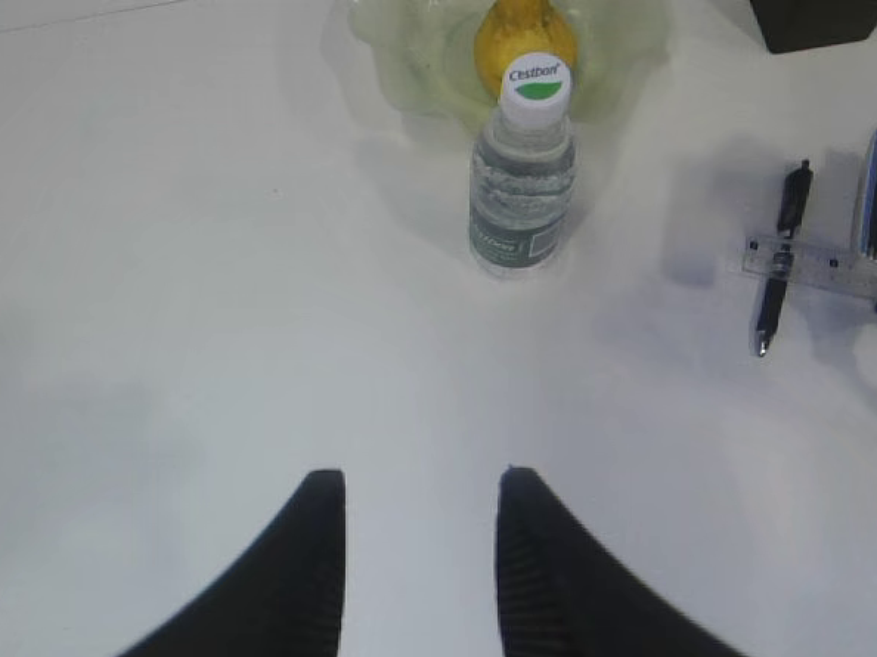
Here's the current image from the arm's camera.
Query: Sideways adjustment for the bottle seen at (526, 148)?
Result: 0.055 m right
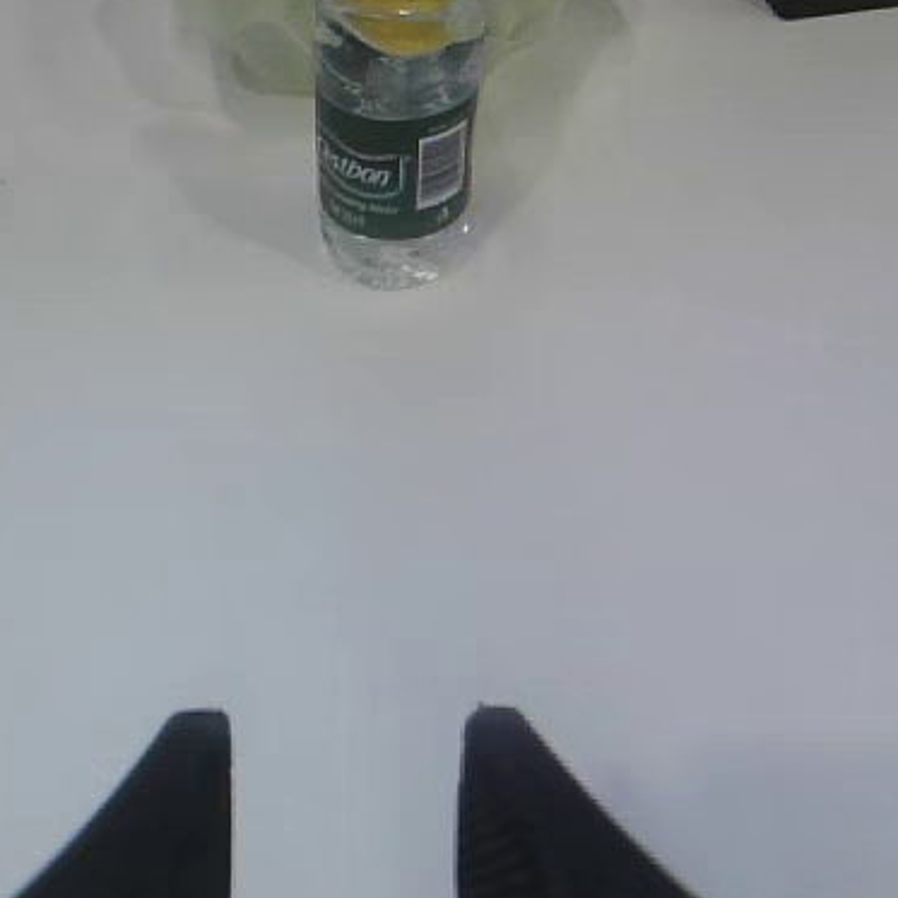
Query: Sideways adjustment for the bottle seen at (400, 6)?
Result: 0.021 m right
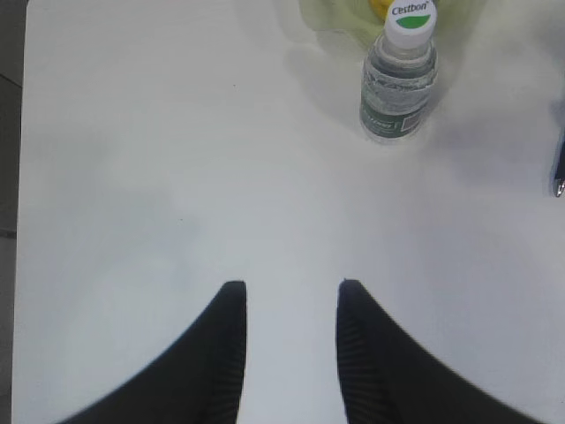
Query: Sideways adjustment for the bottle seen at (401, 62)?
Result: 0.081 m right
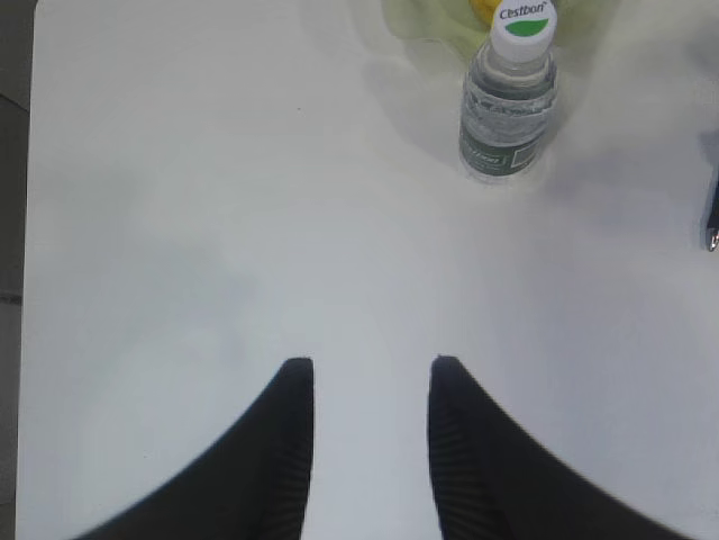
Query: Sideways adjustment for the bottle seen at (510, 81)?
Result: 0.081 m right
